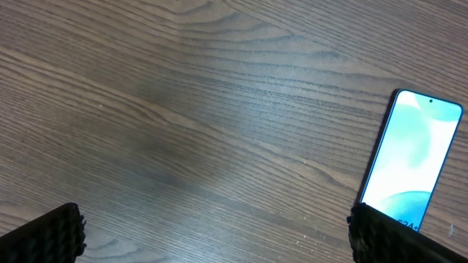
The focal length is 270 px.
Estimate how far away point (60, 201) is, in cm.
29.8
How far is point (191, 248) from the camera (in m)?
0.306
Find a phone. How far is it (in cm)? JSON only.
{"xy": [423, 116], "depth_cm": 28.2}
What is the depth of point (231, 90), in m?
0.286
